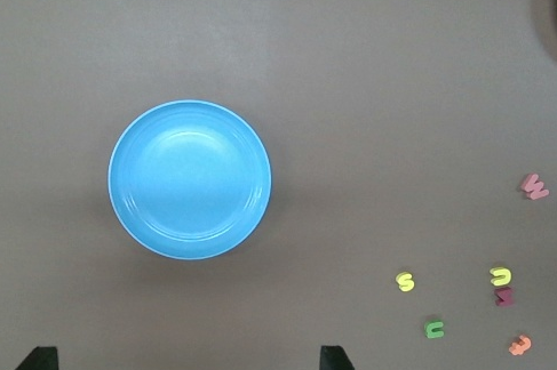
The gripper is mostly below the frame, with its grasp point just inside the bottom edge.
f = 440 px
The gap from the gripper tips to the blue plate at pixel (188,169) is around 15.9 inches.
